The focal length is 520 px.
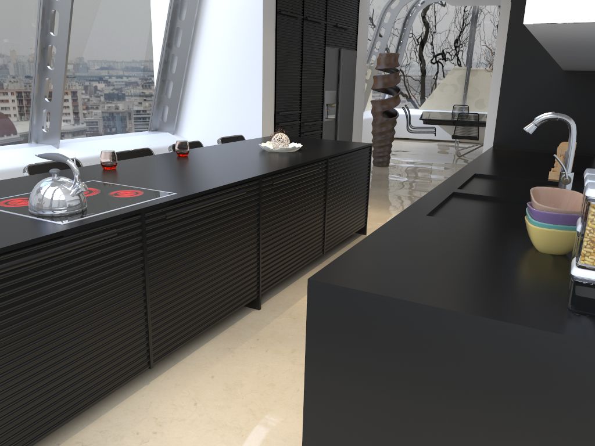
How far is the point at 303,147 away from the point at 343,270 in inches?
109

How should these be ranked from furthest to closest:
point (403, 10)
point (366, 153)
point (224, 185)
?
point (403, 10) → point (366, 153) → point (224, 185)

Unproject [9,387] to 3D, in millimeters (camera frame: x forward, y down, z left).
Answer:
(1749, 557, 977)

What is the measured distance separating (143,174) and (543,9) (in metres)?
2.31

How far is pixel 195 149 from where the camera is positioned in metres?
3.93

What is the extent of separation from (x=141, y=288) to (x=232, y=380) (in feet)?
2.07

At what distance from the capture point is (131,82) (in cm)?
567

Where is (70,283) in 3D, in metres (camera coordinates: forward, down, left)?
(1.91, 0.23, 0.84)

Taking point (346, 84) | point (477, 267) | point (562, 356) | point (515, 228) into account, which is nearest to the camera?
point (562, 356)

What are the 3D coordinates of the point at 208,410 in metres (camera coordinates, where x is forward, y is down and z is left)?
(2.24, 0.82, 0.38)

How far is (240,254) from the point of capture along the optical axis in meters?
2.93

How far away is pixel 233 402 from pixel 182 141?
1.97m

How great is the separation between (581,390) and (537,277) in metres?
0.41

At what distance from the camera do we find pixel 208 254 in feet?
8.70

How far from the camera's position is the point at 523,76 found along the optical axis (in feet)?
14.5

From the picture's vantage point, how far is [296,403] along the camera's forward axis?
2300 mm

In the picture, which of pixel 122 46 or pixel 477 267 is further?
pixel 122 46

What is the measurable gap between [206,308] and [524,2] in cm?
365

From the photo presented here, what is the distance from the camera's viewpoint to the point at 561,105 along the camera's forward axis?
14.2ft

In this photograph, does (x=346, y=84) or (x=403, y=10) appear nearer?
(x=346, y=84)

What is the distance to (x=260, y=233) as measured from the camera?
308 centimetres

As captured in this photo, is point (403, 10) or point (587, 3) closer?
point (587, 3)

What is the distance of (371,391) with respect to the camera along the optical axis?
4.73 feet
